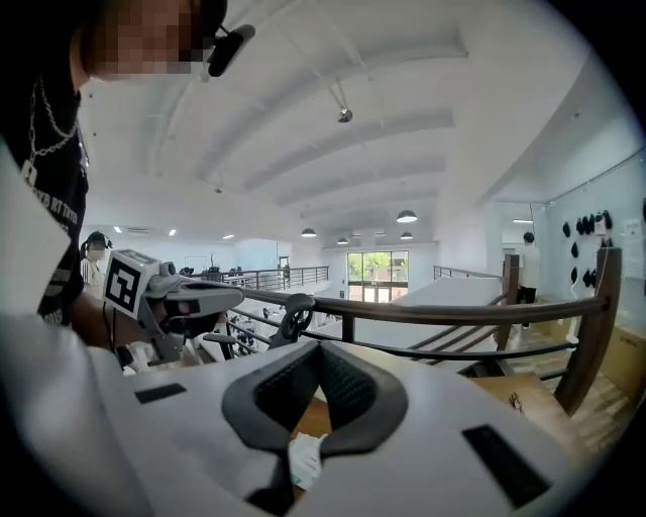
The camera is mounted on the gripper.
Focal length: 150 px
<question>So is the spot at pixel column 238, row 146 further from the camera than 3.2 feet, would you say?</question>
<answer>Yep</answer>
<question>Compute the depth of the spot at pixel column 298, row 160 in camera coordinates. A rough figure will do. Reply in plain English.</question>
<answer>Estimated at 10 feet.</answer>
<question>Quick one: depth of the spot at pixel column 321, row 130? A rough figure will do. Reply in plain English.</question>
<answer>Close to 8 feet.</answer>
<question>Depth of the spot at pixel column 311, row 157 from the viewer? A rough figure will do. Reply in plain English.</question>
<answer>Looks like 10 feet.</answer>
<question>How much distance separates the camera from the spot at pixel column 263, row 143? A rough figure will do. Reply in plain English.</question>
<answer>Close to 8 feet.</answer>
